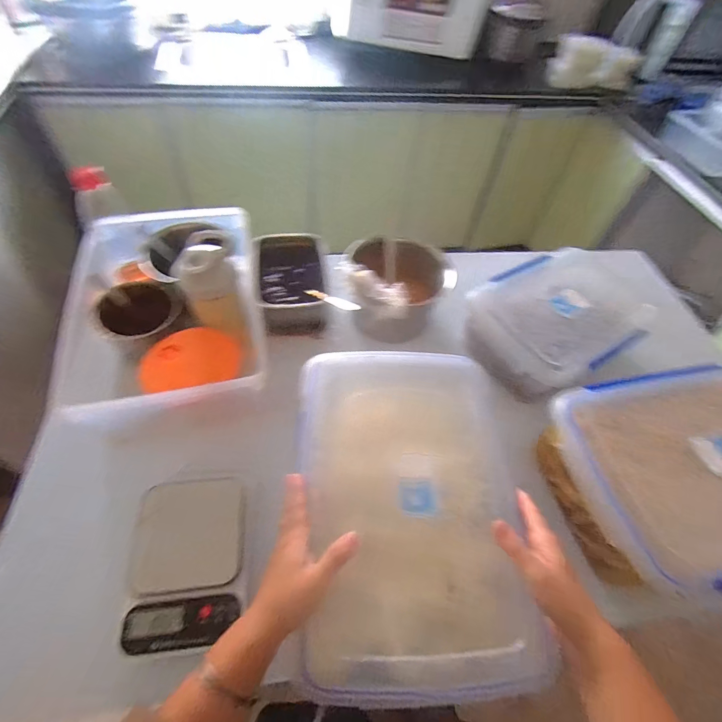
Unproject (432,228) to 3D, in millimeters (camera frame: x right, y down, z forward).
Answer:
(359, -666, 1896)

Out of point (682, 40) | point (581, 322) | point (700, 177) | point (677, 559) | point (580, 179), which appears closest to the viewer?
point (677, 559)

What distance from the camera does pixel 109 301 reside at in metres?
0.574

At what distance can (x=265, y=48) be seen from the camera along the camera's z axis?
149.9 centimetres

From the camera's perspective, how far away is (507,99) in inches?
60.54

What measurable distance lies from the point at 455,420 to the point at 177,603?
380 mm

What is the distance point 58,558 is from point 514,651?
526 mm

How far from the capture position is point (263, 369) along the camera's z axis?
0.496 meters

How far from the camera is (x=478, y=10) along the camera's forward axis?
1.338 meters

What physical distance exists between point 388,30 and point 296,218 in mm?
784

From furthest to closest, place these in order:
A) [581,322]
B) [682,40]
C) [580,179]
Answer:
1. [580,179]
2. [682,40]
3. [581,322]

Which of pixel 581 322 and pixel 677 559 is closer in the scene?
pixel 677 559

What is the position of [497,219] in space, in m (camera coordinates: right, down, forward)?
(0.697, -0.723, 1.924)

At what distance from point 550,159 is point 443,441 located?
1798 millimetres

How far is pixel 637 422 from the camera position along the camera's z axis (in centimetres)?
48.7

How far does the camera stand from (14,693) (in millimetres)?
930

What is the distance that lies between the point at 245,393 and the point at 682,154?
1568 millimetres

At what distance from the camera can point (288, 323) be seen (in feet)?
2.226

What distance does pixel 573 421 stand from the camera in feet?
1.570

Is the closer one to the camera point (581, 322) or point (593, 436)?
point (593, 436)

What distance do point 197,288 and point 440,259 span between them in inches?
15.88

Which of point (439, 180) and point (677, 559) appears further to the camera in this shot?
point (439, 180)

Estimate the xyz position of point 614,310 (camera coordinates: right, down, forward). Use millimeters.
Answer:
(425, -84, 631)
